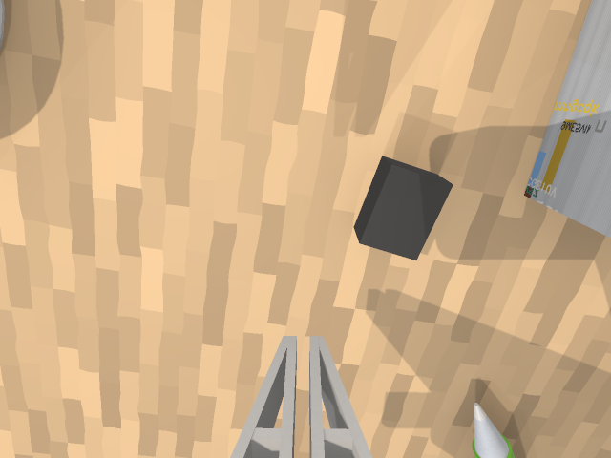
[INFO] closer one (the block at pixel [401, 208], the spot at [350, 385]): block at pixel [401, 208]
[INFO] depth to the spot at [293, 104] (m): 0.120
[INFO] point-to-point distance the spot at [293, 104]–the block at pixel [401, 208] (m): 0.049
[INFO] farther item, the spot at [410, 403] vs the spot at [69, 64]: spot at [410, 403]
